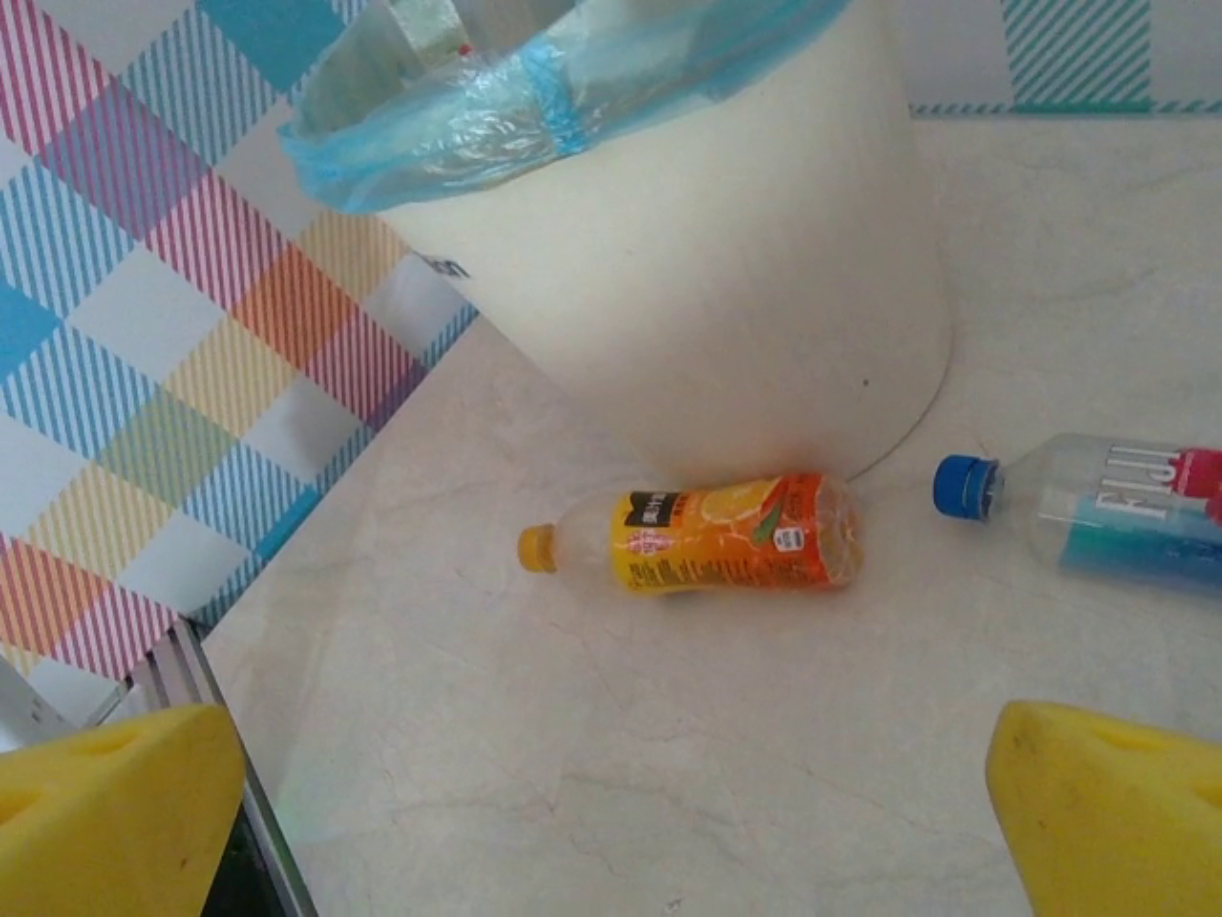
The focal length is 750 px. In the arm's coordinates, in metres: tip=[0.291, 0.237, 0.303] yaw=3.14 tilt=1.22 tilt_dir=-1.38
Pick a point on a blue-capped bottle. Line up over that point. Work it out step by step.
Blue-capped bottle: at (1098, 501)
Where the gripper would land: below the picture
Gap right in the picture ≈ 0.104 m
Gap up in the picture ≈ 0.151 m
Picture right, in the arm's axes = (cos(yaw), sin(yaw)) = (cos(3.14), sin(3.14)) = (-1.000, 0.002)
Picture up, in the arm's axes = (-sin(yaw), cos(yaw)) = (-0.002, -1.000)
Move = gap right × picture right + gap up × picture up = 0.104 × (-1.000, 0.002) + 0.151 × (-0.002, -1.000) = (-0.104, -0.151) m
Goal = tip + move = (0.291, 0.237) + (-0.104, -0.151) = (0.187, 0.086) m
Length of the move = √((-0.104)² + (-0.151)²) = 0.183 m
Already lined up (within 0.02 m)? 0.183 ≥ 0.02, so no
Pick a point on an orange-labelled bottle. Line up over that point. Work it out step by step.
Orange-labelled bottle: at (716, 533)
Where the gripper would land: below the picture
Gap right in the picture ≈ -0.060 m
Gap up in the picture ≈ 0.193 m
Picture right, in the arm's axes = (cos(yaw), sin(yaw)) = (cos(3.14), sin(3.14)) = (-1.000, 0.002)
Picture up, in the arm's axes = (-sin(yaw), cos(yaw)) = (-0.002, -1.000)
Move = gap right × picture right + gap up × picture up = -0.060 × (-1.000, 0.002) + 0.193 × (-0.002, -1.000) = (0.060, -0.193) m
Goal = tip + move = (0.291, 0.237) + (0.060, -0.193) = (0.351, 0.044) m
Length of the move = √(0.060² + (-0.193)²) = 0.202 m
Already lined up (within 0.02 m)? 0.202 ≥ 0.02, so no
